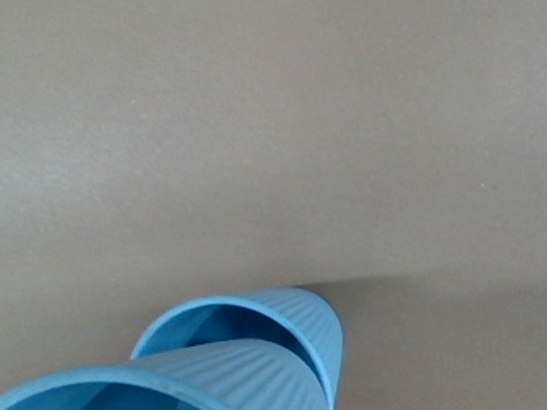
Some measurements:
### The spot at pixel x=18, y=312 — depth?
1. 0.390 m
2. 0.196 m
1

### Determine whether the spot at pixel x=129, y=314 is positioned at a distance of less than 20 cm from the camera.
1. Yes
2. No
2

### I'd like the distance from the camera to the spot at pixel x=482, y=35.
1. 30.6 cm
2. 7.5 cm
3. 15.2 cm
1

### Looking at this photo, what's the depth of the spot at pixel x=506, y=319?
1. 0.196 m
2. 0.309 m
2

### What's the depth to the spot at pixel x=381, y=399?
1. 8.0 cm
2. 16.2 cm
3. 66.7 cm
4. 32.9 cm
4

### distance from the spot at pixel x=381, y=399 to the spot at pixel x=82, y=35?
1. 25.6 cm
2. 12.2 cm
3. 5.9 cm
1

